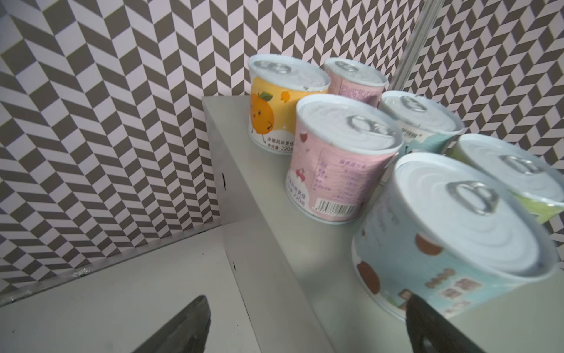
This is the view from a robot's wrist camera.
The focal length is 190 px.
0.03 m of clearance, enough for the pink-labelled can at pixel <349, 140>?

no

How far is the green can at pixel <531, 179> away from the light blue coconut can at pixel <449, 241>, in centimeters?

My estimate is 12.1 cm.

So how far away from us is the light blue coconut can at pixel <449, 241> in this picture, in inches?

The light blue coconut can at pixel <449, 241> sits about 3.0 in away.

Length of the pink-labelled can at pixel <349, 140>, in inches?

3.7 in end to end.

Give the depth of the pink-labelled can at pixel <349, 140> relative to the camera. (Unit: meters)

About 0.114 m from the camera.

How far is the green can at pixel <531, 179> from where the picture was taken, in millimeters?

Somewhere near 136 mm.

